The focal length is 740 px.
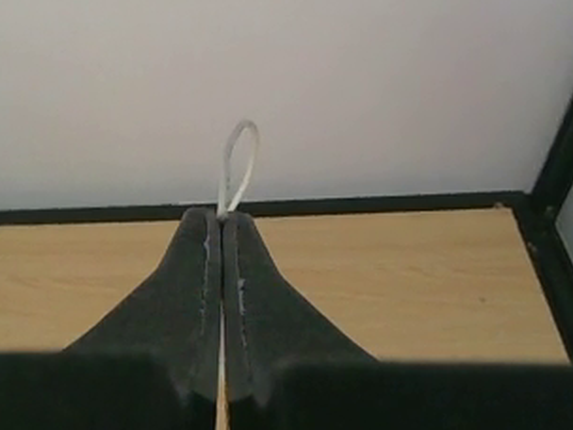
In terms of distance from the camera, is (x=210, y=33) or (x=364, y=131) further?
(x=364, y=131)

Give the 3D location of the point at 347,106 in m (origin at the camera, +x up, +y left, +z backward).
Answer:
(0.113, -0.063, -0.767)

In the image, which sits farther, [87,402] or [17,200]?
[17,200]

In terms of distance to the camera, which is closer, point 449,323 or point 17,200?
point 449,323

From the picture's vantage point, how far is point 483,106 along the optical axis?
30.88 inches

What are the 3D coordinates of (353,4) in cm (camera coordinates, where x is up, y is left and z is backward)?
(19.3, -6.1, -66.8)

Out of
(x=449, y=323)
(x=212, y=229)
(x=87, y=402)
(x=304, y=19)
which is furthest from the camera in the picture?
(x=449, y=323)

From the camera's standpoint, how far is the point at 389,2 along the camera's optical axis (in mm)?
670

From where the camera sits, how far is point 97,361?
0.116ft

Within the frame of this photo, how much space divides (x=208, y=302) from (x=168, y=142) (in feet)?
2.302

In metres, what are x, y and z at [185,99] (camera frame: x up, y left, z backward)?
(0.118, 0.103, -0.739)

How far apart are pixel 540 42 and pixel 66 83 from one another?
1.528 feet

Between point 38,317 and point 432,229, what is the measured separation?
1.389ft

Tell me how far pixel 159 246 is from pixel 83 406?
77.4 cm

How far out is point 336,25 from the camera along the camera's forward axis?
0.684 metres

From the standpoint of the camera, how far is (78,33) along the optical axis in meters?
0.664

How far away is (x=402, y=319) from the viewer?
0.751 metres

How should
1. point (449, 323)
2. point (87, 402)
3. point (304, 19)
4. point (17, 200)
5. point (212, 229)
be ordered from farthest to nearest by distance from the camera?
point (17, 200) > point (449, 323) > point (304, 19) > point (212, 229) > point (87, 402)

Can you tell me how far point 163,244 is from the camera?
31.40 inches

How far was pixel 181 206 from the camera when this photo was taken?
0.855m

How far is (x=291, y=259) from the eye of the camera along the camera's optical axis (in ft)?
2.595

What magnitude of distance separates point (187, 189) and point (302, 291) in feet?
0.605

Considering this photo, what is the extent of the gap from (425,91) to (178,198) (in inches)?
11.97
